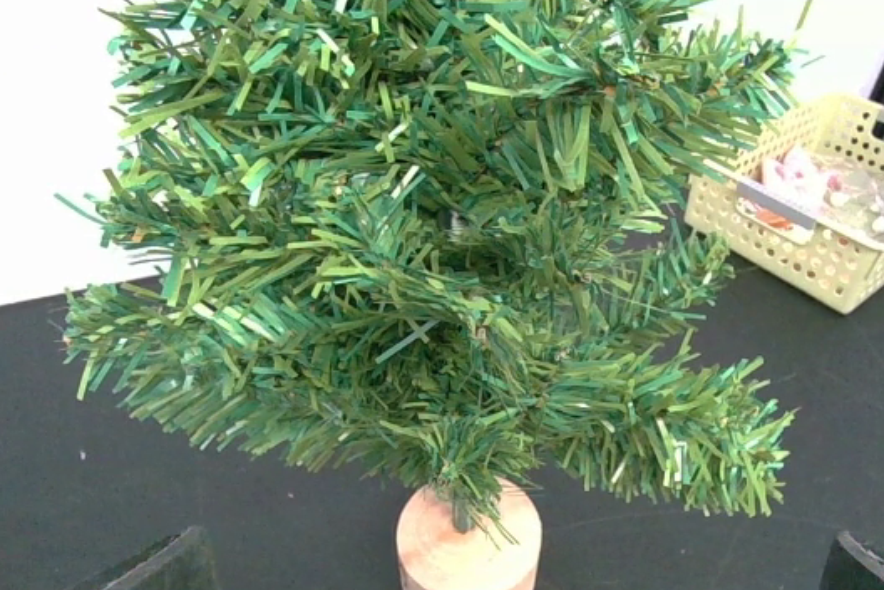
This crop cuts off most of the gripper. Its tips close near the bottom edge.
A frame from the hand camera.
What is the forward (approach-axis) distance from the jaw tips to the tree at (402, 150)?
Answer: 11.1 centimetres
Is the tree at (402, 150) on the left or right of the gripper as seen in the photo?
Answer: Left
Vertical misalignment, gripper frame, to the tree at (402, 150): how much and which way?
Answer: 4.3 centimetres up
